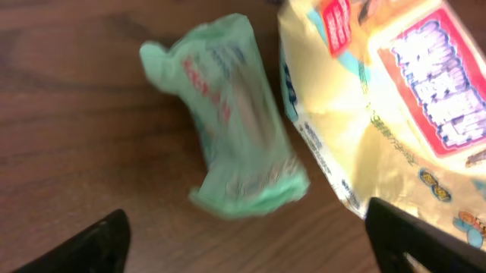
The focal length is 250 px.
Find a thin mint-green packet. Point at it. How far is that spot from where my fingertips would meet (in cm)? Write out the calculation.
Where the fingertips would meet: at (240, 225), depth ~ 9.5 cm
Thin mint-green packet: at (208, 70), depth ~ 13.7 cm
Ahead = object depth - fingertip depth = 13.7 - 9.5 = 4.2 cm
Right of the fingertips ~ -1.8 cm
Down from the fingertips ~ -7.1 cm
Distance = sqrt(ahead**2 + right**2 + down**2) = sqrt(4.2**2 + (-1.8)**2 + (-7.1)**2) = 8.4 cm
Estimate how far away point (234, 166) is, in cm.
13.6
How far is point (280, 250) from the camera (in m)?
0.17
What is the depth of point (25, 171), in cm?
14.1
